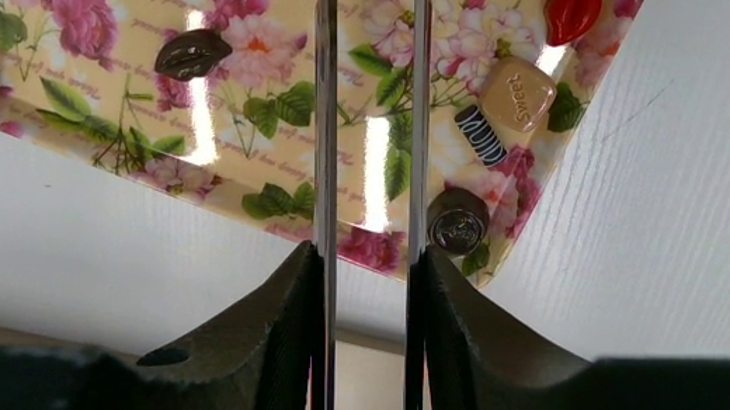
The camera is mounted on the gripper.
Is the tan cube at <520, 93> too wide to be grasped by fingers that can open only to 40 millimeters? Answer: no
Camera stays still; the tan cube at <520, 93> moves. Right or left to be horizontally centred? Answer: left
